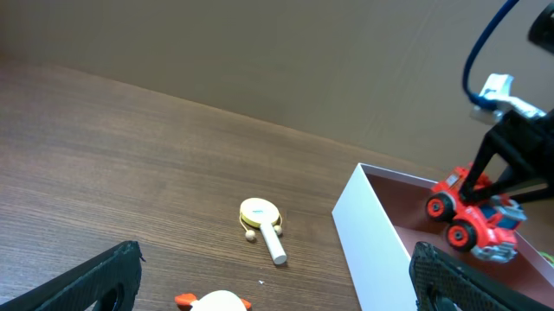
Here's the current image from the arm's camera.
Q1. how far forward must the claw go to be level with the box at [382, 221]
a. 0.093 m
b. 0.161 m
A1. b. 0.161 m

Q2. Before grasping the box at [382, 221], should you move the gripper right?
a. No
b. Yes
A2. b. Yes

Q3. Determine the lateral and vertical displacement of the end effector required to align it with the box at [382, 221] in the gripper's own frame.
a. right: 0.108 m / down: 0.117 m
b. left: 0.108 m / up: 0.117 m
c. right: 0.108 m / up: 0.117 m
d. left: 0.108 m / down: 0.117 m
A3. a. right: 0.108 m / down: 0.117 m

